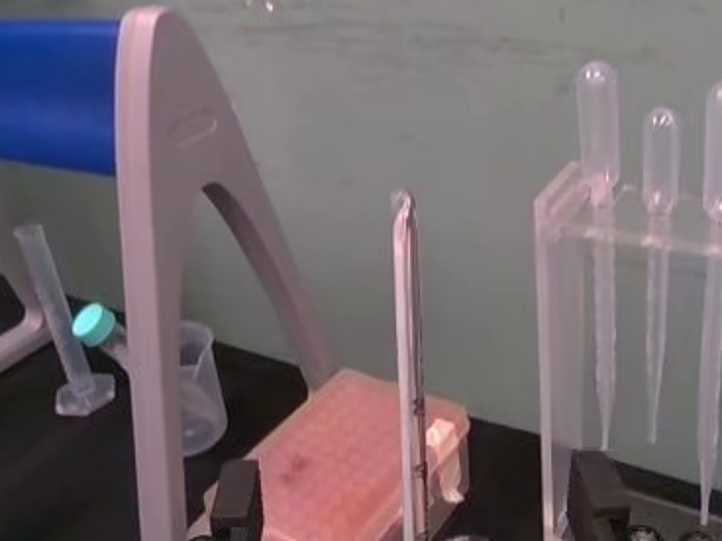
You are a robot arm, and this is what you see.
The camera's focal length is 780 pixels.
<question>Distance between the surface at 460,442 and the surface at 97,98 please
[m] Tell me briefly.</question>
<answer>As the crow flies, the surface at 460,442 to the surface at 97,98 is 0.245 m.</answer>
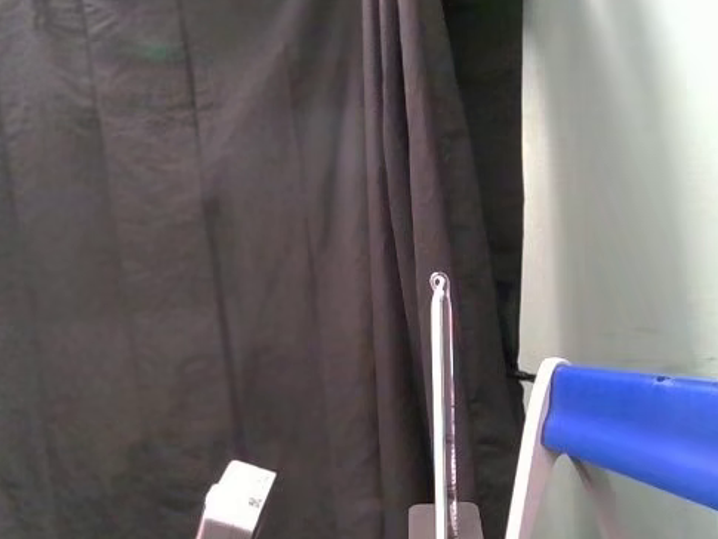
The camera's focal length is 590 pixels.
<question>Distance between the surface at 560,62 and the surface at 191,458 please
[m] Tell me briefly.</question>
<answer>As the crow flies, the surface at 560,62 to the surface at 191,458 is 1.065 m.</answer>
